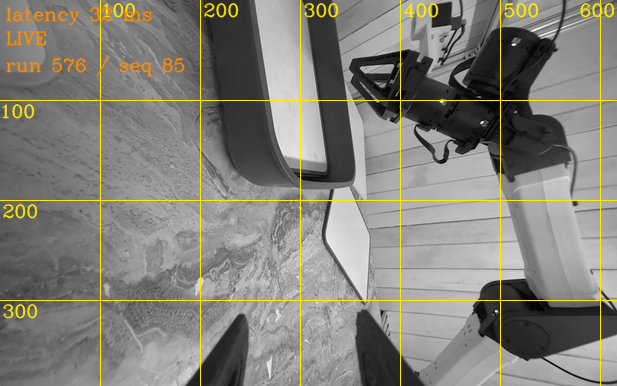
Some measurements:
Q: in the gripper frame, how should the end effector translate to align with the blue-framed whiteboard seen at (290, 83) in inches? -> left: 0.7; up: 3.3
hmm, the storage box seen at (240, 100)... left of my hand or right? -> left
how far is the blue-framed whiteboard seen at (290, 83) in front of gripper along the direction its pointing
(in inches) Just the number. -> 11.1
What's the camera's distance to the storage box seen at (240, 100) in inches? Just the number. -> 7.4
